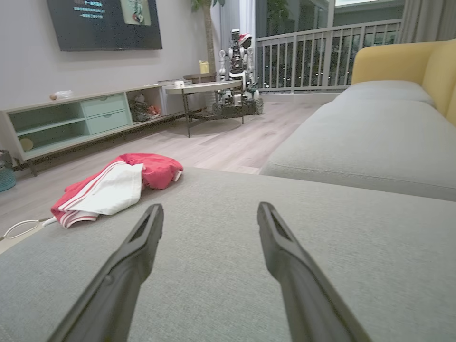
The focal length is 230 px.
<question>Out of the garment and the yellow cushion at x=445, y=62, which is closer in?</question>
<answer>The garment</answer>
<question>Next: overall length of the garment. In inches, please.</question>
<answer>9.6 in</answer>
